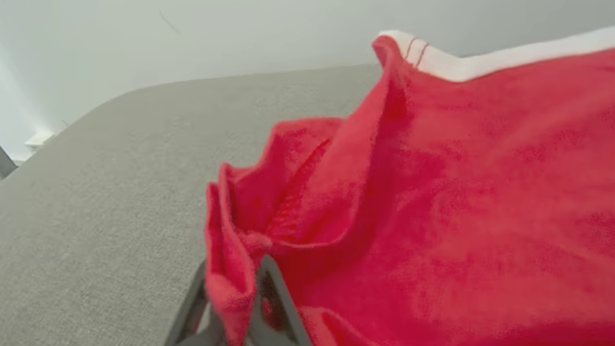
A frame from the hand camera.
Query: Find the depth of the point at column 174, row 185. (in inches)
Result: It's about 15.1 inches away.
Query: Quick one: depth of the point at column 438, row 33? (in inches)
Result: Approximately 21.9 inches.
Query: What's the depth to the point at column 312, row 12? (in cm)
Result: That's 61.2 centimeters.
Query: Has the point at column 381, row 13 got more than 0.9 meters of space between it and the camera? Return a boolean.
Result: False
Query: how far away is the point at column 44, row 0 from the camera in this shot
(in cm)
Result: About 82.8 centimeters.
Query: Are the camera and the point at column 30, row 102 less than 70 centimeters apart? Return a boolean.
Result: False
